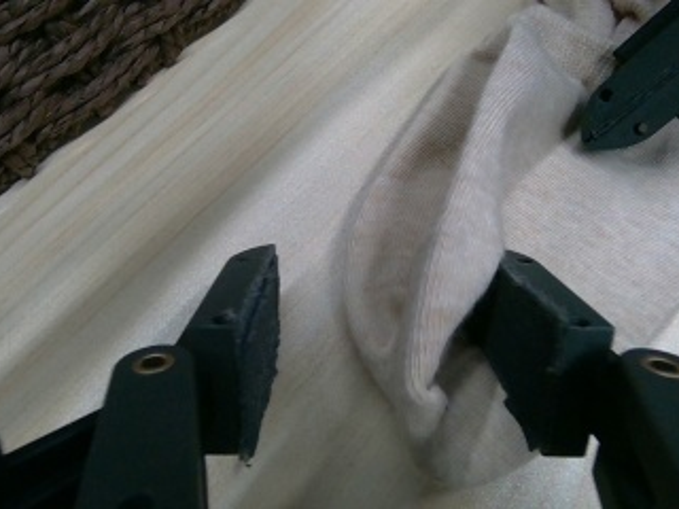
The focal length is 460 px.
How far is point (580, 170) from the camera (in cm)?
10.5
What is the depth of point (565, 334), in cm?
6.5
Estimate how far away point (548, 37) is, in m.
0.13
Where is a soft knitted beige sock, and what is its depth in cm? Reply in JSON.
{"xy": [489, 185], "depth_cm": 8.8}
